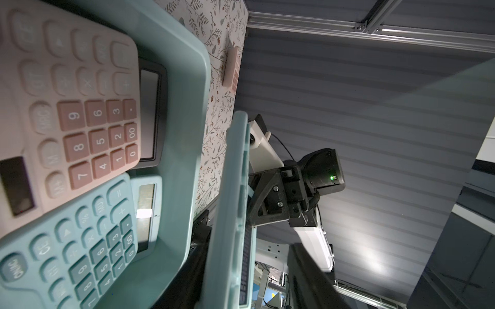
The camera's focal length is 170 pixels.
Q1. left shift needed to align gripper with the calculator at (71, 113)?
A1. Yes.

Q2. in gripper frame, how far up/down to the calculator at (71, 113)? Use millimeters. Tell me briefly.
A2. You'd move 59 millimeters up.

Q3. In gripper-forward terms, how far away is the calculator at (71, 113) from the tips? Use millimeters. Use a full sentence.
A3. The remaining forward travel before the fingers are even with the calculator at (71, 113) is 52 millimeters.

